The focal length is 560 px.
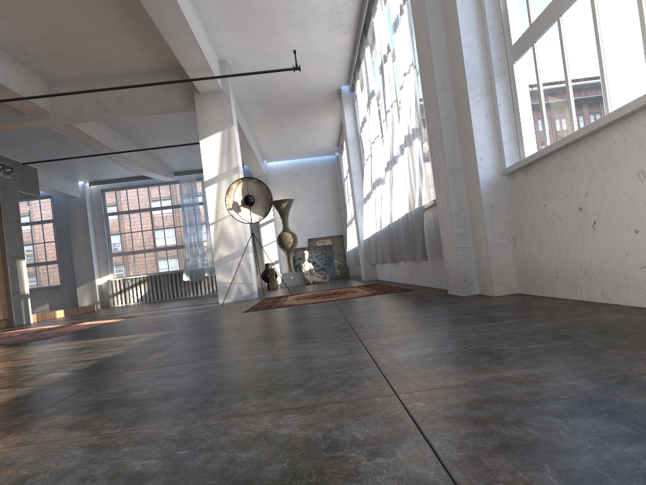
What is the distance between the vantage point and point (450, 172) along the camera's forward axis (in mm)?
4315

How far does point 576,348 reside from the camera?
1.73 meters

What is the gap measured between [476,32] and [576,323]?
2543 mm

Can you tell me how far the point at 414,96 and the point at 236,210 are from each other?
13.6 feet

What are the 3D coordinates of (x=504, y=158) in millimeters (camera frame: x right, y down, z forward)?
(1096, -671, 3887)

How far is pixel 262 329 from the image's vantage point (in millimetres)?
3663

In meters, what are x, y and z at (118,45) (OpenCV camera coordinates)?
(-3.34, -3.07, 8.18)

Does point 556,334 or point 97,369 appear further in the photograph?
point 97,369

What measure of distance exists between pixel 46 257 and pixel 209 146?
1125cm

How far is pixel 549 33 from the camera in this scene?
3243 mm

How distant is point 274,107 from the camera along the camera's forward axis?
1213 cm

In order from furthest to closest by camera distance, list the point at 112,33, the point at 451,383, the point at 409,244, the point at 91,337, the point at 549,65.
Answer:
the point at 112,33 → the point at 409,244 → the point at 91,337 → the point at 549,65 → the point at 451,383

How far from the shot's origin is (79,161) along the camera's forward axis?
1480 cm

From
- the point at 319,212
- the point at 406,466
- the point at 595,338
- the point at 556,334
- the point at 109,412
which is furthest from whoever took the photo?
the point at 319,212

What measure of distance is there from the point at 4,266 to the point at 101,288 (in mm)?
7149

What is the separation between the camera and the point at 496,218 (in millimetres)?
3946

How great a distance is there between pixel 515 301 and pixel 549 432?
249cm

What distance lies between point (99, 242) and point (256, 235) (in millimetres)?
4940

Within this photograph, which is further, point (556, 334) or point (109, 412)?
point (556, 334)

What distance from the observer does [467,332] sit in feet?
7.73

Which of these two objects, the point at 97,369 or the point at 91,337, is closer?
the point at 97,369

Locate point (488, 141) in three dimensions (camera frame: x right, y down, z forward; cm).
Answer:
(100, -80, 396)

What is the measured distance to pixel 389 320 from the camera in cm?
322
